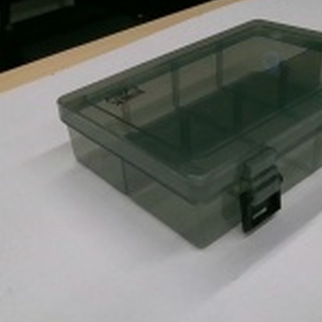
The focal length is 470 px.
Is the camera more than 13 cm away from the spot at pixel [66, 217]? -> yes
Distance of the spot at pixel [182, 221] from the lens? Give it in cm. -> 24.7
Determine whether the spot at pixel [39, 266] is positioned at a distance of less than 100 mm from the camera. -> no
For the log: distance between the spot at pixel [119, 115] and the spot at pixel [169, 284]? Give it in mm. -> 145
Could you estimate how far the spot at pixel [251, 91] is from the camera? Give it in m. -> 0.324
